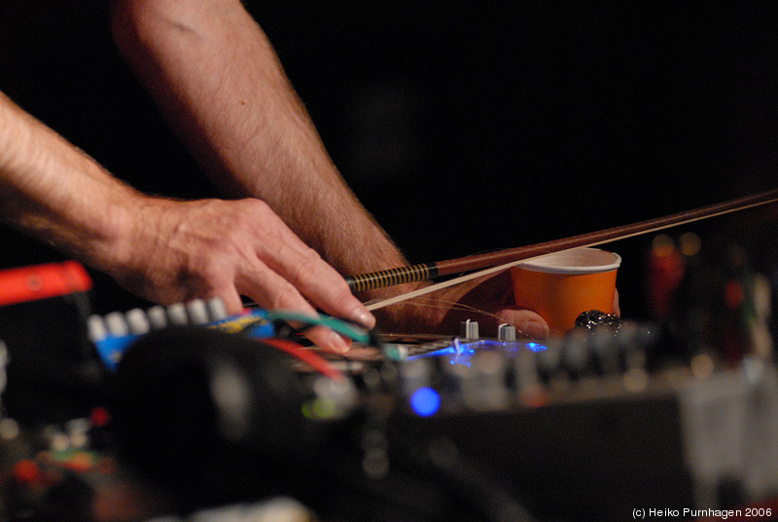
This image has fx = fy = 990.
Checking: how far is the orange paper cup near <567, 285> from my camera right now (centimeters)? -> 72.6 centimeters
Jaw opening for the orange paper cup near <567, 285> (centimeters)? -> 7.6 centimeters
